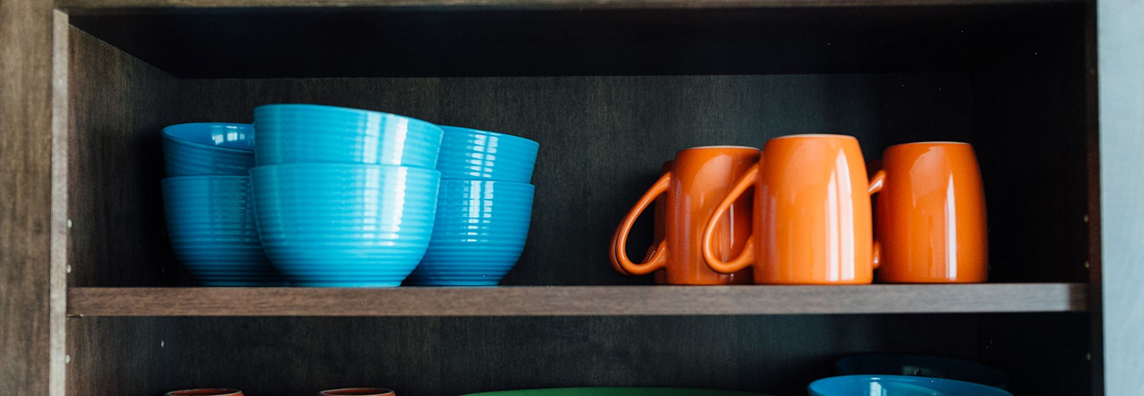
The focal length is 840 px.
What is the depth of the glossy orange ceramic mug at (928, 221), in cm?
77.5
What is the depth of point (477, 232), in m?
0.825
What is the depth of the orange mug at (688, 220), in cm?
80.3
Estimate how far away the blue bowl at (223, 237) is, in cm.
81.0
